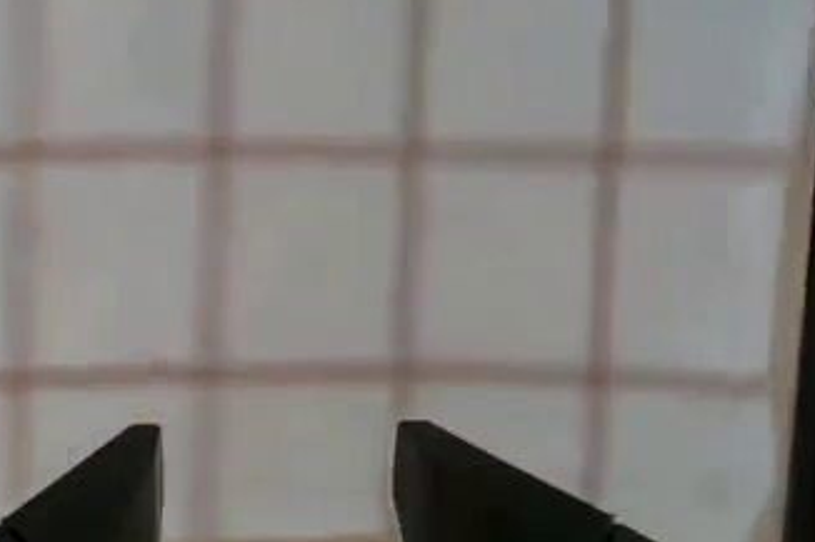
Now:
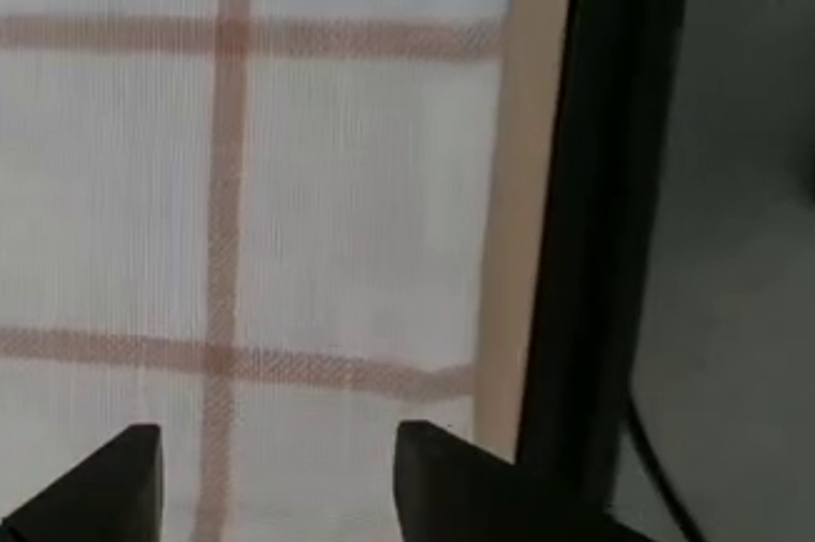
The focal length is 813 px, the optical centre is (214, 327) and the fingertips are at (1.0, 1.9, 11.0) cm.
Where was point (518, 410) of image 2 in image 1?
[793, 415]
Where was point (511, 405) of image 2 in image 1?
[788, 409]
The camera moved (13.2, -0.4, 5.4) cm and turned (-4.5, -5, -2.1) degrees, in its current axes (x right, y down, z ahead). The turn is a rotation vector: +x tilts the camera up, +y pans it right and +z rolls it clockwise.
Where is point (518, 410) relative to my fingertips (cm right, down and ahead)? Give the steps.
Match in image 1: (793, 415)
Lens distortion: small
Corrected for the turn = (793, 415) rotated by (4.5, 5, 2.1) degrees = (900, 378)
Disparity in x = 900 - 518 = 382 px
Pixels from centre = 900 - 214 = 686 px
Depth = (focal length * move right - pixels from centre * move ahead) / disparity = (813 * 13.2 - 686 * 5.4) / 382 = (10731.6 - 3704.4) / 382 = 7027.2 / 382 = 18.4 cm
Right of the camera = (x - centre x) * depth / focal length = (518 - 214) * 18.4 / 813 = 6.9 cm
Down from the camera = (y - centre y) * depth / focal length = (410 - 327) * 18.4 / 813 = 1.9 cm
From the fingertips = (right, down, depth) - fingertips = (6.9, 1.9, 18.4) - (1.0, 1.9, 11.0) = (5.9, 0.0, 7.4) cm
If I closed now, would that point be between the fingertips? no
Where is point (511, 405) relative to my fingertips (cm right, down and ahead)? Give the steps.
Match in image 1: (788, 409)
Lens distortion: small
Corrected for the turn = (788, 409) rotated by (4.5, 5, 2.1) degrees = (895, 372)
Disparity in x = 895 - 511 = 384 px
Pixels from centre = 895 - 214 = 681 px
Depth = (focal length * move right - pixels from centre * move ahead) / disparity = (813 * 13.2 - 681 * 5.4) / 384 = (10731.6 - 3677.4) / 384 = 7054.2 / 384 = 18.4 cm
Right of the camera = (x - centre x) * depth / focal length = (511 - 214) * 18.4 / 813 = 6.7 cm
Down from the camera = (y - centre y) * depth / focal length = (405 - 327) * 18.4 / 813 = 1.8 cm
From the fingertips = (right, down, depth) - fingertips = (6.7, 1.8, 18.4) - (1.0, 1.9, 11.0) = (5.7, -0.1, 7.4) cm
If I closed now, would that point be between the fingertips? no
